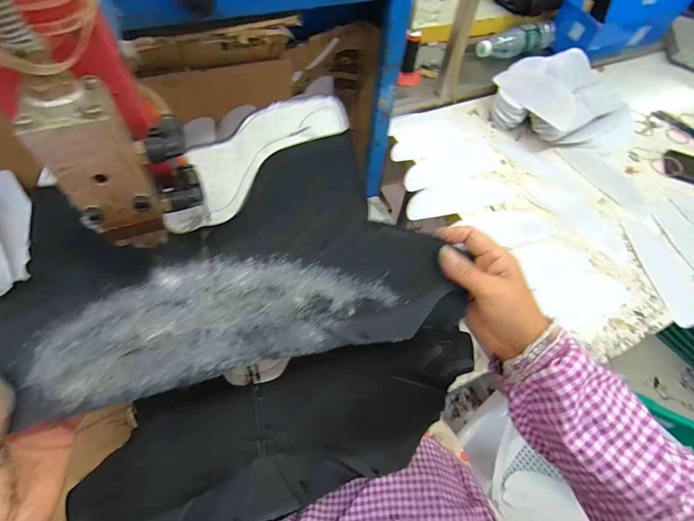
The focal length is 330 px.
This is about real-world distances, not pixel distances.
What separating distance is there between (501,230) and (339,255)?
357mm

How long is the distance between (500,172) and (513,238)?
0.152m

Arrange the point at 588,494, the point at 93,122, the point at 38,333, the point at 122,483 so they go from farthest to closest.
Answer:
the point at 122,483
the point at 588,494
the point at 38,333
the point at 93,122

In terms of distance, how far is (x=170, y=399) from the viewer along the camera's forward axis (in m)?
0.356

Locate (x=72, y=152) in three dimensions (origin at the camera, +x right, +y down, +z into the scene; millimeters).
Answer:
(-123, -49, 150)

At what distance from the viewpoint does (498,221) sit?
21.75 inches

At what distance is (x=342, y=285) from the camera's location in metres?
0.300

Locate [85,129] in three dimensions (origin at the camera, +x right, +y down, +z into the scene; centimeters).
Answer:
(-11.4, -5.7, 14.6)

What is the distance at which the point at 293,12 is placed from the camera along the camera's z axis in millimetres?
350

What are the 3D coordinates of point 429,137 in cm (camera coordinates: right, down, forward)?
(16.4, -24.3, 66.2)

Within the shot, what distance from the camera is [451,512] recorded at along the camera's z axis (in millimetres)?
427

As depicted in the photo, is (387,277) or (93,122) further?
(387,277)

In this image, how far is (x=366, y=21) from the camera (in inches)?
18.17

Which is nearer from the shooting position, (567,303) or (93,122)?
(93,122)

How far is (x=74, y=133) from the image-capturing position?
14.5cm

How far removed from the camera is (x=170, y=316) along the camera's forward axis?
254 millimetres

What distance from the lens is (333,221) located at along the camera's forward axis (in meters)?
0.301

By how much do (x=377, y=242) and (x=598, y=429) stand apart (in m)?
0.244

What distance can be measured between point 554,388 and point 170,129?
340 mm

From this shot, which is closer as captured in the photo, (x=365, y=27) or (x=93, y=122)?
(x=93, y=122)

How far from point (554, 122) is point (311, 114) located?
0.539 metres

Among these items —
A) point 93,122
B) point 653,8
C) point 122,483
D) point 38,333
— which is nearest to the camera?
point 93,122

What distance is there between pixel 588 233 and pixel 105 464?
72.6 cm
